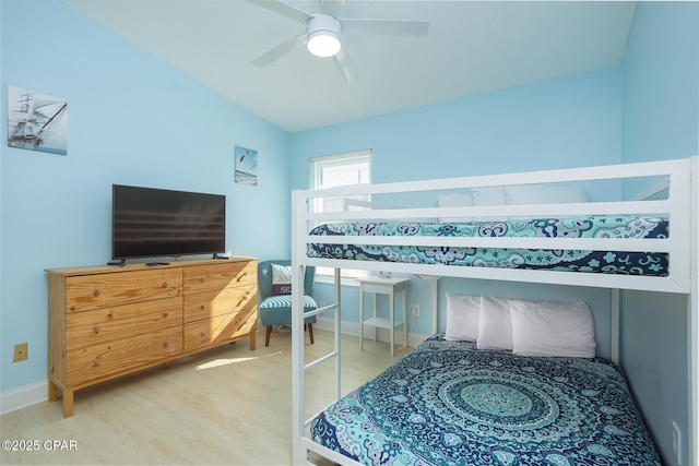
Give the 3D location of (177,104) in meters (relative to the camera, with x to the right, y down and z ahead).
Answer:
(-1.61, -1.20, 3.02)

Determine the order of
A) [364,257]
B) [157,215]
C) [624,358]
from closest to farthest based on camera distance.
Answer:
[364,257] < [624,358] < [157,215]

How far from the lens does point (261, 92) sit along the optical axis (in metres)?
3.27

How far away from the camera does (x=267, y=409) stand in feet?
6.98

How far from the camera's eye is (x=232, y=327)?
304cm

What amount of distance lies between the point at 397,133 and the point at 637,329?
97.7 inches

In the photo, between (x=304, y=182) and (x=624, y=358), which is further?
(x=304, y=182)

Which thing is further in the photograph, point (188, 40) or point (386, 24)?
point (188, 40)

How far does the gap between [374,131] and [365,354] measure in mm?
2304

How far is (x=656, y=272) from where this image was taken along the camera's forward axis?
92cm

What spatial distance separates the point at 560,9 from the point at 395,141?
169cm

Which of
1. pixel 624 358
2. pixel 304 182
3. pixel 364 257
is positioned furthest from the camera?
pixel 304 182

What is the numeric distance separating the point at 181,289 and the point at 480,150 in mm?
2841

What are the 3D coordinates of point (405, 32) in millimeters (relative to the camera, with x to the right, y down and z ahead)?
(304, -1086, 1747)

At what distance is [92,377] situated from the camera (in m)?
2.13

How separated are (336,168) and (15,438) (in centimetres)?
333

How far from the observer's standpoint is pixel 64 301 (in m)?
2.02

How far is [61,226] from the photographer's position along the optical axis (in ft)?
7.65

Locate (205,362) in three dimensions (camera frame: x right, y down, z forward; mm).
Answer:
(-1284, 1162, 2893)

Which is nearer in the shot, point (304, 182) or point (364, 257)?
point (364, 257)

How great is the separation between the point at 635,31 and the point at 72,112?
377 cm

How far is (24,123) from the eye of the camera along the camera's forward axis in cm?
217

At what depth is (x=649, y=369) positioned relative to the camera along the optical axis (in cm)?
163
